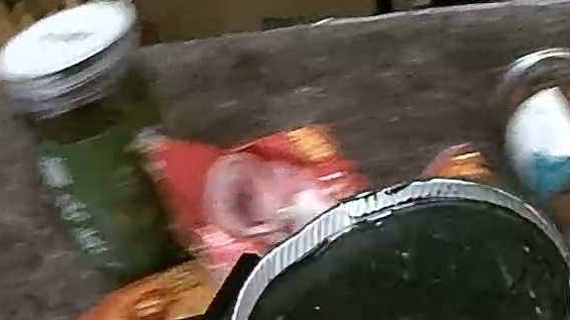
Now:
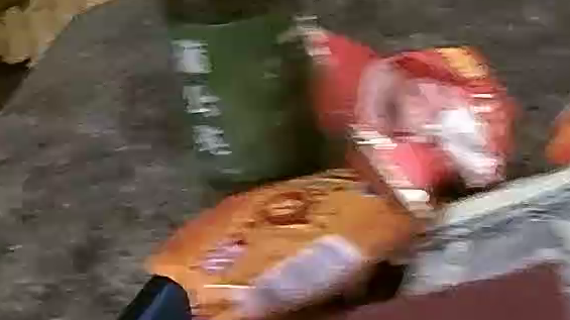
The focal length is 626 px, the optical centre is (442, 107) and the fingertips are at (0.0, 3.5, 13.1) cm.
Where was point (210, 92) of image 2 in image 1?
[77, 200]
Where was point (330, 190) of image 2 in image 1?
[189, 286]
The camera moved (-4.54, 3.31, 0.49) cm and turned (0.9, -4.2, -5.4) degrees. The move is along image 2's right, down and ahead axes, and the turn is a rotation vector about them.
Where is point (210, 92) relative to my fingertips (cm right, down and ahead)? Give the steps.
Match in image 1: (77, 200)
Lens distortion: too large to triangulate
Estimated depth ≈ 22.2 cm
Right of the camera ≈ -8.6 cm
Down from the camera ≈ -0.6 cm
From the fingertips = (right, down, depth) − fingertips = (-8.6, -0.6, 22.2) − (0.0, 3.5, 13.1) = (-8.6, -4.1, 9.1) cm
Between the fingers? no
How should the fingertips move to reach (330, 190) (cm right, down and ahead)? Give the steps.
Match in image 1: (189, 286)
Lens distortion: too large to triangulate
Estimated depth ≈ 21.3 cm
Right of the camera = (x − centre x) × depth ÷ focal length = (330 − 442) × 21.3 ÷ 626 = -3.8 cm
Down from the camera = (y − centre y) × depth ÷ focal length = (190 − 107) × 21.3 ÷ 626 = 2.8 cm
From the fingertips = (right, down, depth) − fingertips = (-3.8, 2.8, 21.3) − (0.0, 3.5, 13.1) = (-3.8, -0.7, 8.2) cm
Between the fingers? no
